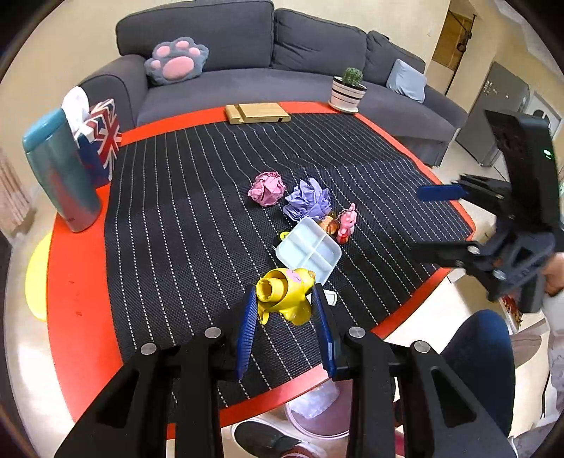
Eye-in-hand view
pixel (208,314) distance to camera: 178 mm
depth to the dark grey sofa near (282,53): 851 mm
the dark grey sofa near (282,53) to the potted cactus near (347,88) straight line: 758 mm
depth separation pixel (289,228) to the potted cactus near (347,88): 195 mm
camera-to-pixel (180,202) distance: 238 mm
